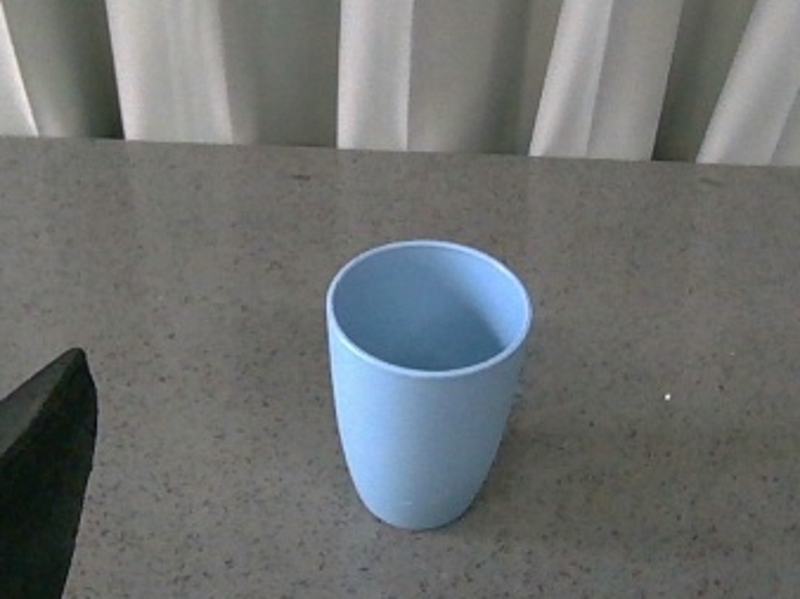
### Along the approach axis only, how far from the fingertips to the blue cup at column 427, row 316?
About 0.249 m.

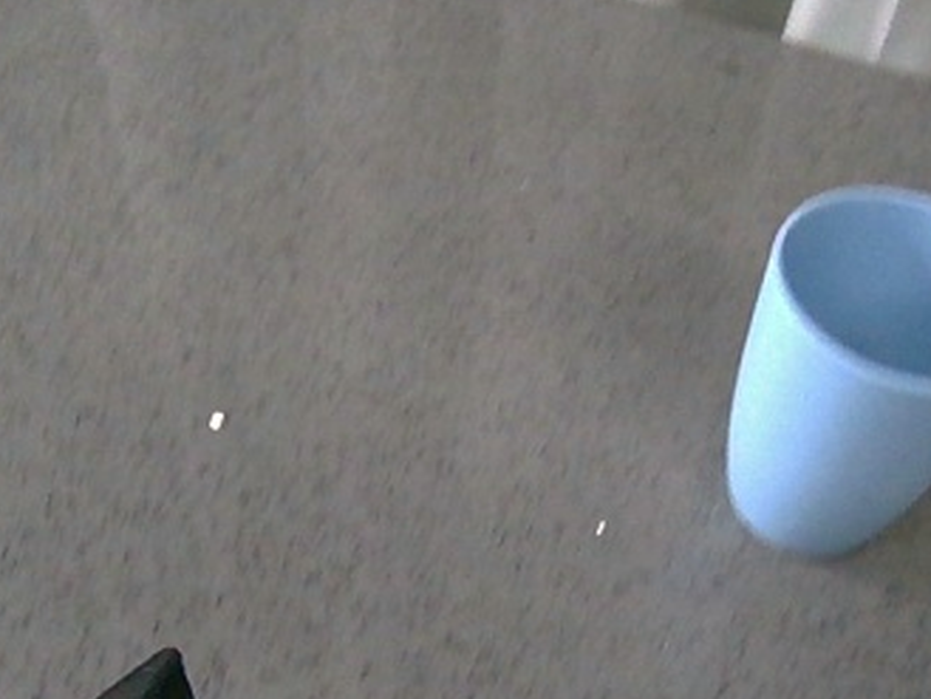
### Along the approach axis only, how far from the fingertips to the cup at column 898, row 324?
About 0.255 m.

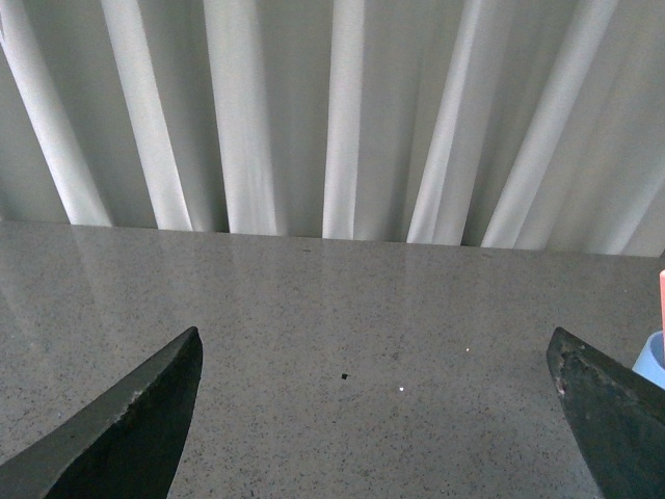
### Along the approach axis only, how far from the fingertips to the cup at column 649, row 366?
About 0.154 m.

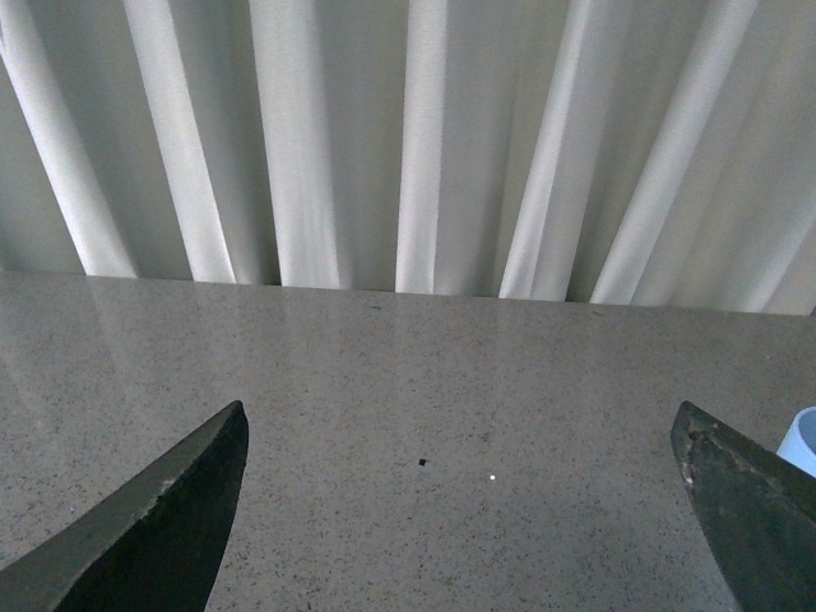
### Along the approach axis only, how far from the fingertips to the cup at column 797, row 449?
About 0.154 m.

